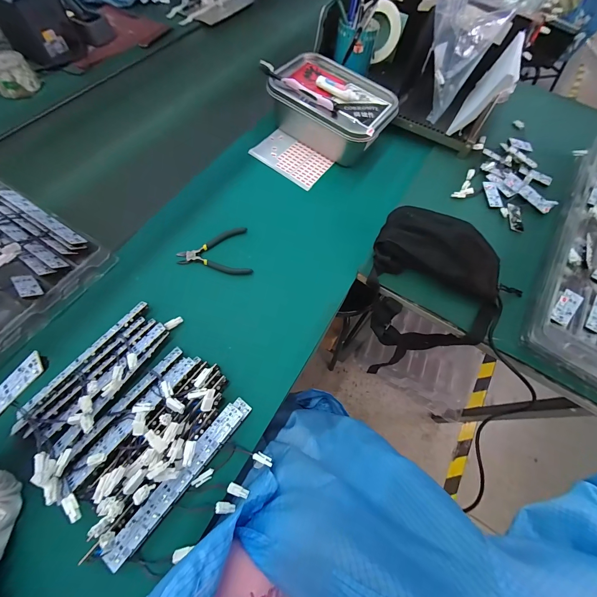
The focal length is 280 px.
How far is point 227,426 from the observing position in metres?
0.356

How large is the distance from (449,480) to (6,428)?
125.3cm

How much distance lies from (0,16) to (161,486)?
1005mm

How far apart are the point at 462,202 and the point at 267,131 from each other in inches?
17.27

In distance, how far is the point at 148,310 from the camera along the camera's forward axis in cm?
42.9

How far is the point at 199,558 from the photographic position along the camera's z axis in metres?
0.190

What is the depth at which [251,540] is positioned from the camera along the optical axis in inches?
9.08

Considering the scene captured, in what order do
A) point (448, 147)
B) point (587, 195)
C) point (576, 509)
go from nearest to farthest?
point (576, 509), point (587, 195), point (448, 147)

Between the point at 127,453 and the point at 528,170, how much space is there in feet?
2.833

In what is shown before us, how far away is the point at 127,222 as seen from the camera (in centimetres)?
54.7

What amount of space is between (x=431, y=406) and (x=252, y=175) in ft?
2.705

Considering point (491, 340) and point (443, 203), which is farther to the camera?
point (443, 203)

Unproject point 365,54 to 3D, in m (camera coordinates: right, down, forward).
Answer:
(0.149, -0.538, 0.621)

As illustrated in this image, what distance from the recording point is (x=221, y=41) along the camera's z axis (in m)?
0.794

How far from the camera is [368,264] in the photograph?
1.599ft

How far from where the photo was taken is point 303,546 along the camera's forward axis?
0.218 m

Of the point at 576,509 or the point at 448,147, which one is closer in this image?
the point at 576,509

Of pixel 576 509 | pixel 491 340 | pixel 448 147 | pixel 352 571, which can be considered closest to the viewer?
pixel 352 571

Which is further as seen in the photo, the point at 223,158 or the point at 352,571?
the point at 223,158

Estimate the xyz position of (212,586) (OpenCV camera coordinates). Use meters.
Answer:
(-0.057, 0.190, 0.185)

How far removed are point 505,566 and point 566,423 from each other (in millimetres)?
1144

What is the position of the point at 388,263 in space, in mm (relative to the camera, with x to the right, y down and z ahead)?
(147, -58, 464)

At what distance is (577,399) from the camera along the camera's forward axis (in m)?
0.419
